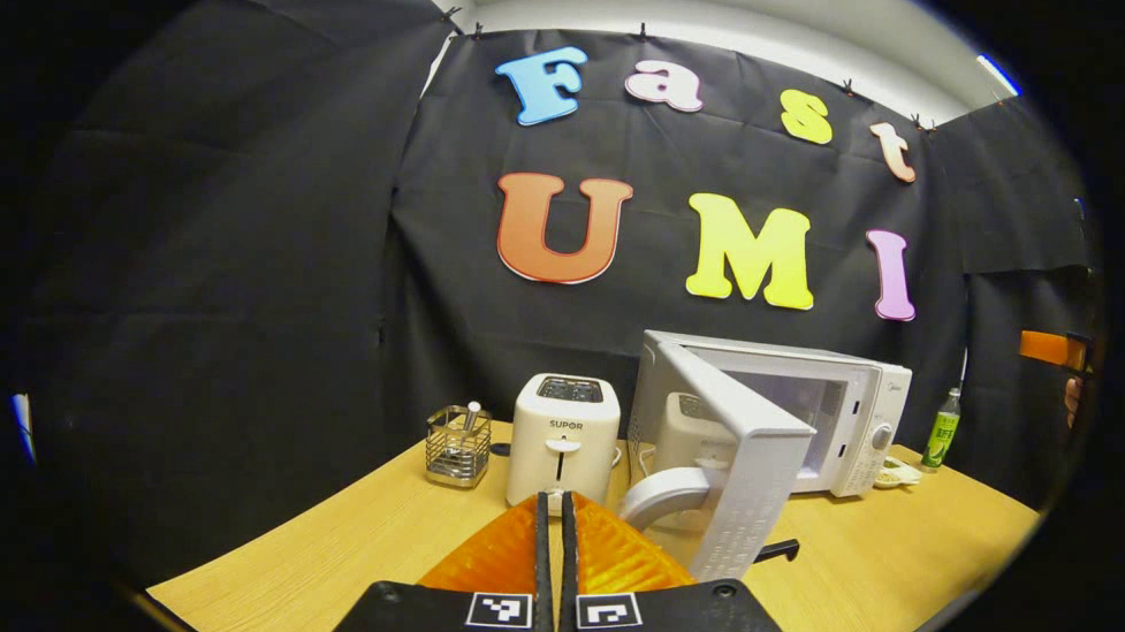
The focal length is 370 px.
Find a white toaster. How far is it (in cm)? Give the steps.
Pixel: (567, 411)
Opposite edges: (512, 437), (616, 448)
Size in the image = sqrt((616 - 512)^2 + (448 - 437)^2) = 105 px
True size ≈ 11.7 cm
Distance from the camera = focal length * true size / size in the image = 370 * 11.7 / 105 = 41.2 cm
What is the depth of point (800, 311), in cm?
79.0
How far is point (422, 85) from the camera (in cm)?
76.5
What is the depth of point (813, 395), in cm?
49.5
